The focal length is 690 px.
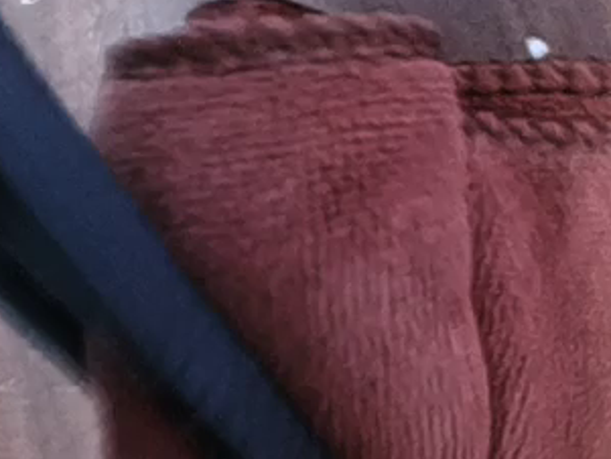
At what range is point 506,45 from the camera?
0.099m

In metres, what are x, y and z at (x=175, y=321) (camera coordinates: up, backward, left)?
(-0.009, -0.069, 0.013)

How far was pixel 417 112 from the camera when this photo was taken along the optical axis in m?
0.078

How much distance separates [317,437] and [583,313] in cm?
3.6

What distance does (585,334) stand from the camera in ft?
0.262

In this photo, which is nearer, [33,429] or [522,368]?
[522,368]

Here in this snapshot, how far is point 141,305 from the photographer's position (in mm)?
67

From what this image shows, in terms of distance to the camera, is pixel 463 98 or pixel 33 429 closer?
pixel 463 98

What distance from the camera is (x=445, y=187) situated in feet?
0.261

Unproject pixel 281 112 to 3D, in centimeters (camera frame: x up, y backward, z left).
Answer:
(1.3, -7.5, 0.3)

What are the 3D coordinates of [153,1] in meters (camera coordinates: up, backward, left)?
(0.050, -0.140, 0.031)

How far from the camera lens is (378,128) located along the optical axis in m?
0.077

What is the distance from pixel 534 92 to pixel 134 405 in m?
0.065

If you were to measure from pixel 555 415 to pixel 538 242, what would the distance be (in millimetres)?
21

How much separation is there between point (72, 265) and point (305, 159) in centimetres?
2.8

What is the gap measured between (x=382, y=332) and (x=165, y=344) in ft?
0.078

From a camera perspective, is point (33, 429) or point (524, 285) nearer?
point (524, 285)

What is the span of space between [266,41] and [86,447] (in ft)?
0.365

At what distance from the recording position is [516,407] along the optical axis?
7.9 centimetres

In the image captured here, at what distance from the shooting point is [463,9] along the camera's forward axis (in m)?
0.103

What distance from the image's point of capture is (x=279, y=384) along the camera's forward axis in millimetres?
77
